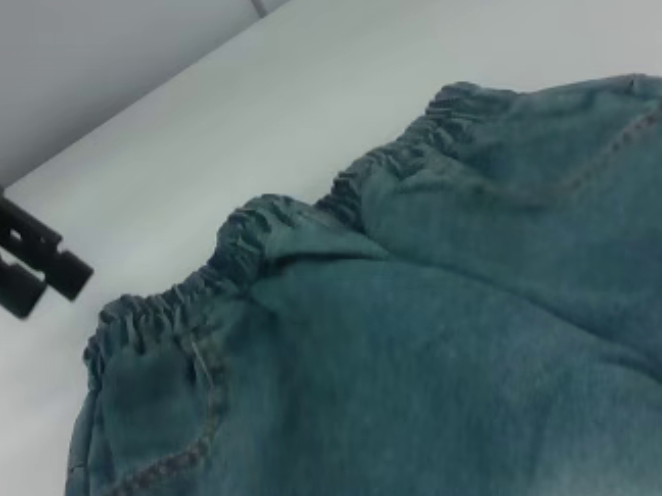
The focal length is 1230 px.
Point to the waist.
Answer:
[252,256]

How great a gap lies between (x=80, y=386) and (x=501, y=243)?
0.700ft

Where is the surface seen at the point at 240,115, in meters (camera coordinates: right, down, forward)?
(-0.057, -0.083, 0.768)

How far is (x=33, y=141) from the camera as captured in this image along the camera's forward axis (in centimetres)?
86.6

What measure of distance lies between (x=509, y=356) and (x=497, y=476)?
53 mm

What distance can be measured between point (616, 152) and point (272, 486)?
0.197 meters

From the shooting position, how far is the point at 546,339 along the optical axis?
447mm

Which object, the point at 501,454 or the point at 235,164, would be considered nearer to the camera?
the point at 501,454

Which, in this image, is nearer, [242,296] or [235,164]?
[242,296]

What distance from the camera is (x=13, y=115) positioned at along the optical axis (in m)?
0.850

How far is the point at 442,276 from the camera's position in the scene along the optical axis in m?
0.506

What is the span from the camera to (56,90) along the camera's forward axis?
85.6cm

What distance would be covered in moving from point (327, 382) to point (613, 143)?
15.5 cm

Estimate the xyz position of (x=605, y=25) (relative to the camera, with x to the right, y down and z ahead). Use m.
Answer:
(0.138, -0.113, 0.633)

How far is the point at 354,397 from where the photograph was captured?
0.478m

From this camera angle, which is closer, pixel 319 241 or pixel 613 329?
pixel 613 329

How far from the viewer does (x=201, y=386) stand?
53.2cm

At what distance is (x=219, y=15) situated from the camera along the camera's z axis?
34.77 inches
